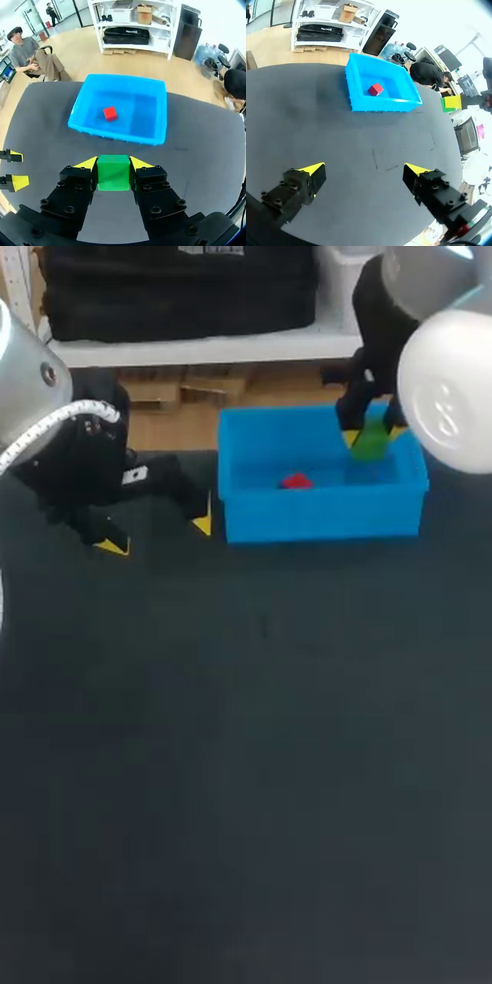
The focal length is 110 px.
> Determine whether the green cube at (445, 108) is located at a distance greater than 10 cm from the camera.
Yes
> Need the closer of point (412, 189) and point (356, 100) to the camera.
Should be point (412, 189).
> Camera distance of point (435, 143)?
It's about 39.9 cm away.
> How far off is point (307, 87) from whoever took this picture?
I'd say 24.2 cm.
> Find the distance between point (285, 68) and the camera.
It's roughly 22.5 cm from the lens.
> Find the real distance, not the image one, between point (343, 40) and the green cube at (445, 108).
Just about 177.7 cm.
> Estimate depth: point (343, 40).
Its depth is about 129.1 cm.
